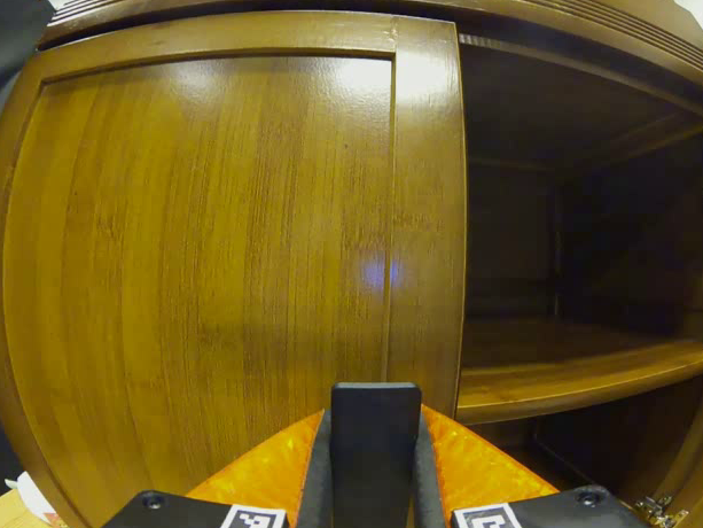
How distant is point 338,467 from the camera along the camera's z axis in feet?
0.374

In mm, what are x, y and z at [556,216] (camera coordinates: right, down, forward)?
(318, -81, 501)

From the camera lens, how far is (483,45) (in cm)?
16.3

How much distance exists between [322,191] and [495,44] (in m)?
0.143

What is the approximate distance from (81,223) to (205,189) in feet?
0.229

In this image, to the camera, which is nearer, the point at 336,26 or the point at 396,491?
the point at 396,491

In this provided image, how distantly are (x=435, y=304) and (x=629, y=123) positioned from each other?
26.8cm

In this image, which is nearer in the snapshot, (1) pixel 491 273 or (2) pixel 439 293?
(2) pixel 439 293

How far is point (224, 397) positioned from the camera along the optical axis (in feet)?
0.486

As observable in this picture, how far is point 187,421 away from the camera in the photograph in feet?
0.484

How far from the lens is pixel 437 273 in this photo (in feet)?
0.498

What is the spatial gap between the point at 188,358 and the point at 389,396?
90mm

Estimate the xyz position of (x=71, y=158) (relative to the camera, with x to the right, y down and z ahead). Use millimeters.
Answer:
(-144, -58, 140)

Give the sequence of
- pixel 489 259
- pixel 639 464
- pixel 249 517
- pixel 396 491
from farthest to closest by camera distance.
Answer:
pixel 489 259 > pixel 639 464 > pixel 396 491 > pixel 249 517

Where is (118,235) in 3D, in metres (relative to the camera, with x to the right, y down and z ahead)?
(-0.107, -0.013, 0.144)

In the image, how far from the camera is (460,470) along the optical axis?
0.301 ft

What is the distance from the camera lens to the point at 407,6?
15.1cm

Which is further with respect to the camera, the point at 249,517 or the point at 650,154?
the point at 650,154

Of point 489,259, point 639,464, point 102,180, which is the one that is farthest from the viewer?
point 489,259

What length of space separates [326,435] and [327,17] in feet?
0.701

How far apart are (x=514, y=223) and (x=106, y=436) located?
55.0cm

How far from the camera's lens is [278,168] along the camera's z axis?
5.83 inches

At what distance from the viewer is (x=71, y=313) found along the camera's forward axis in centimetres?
14.2
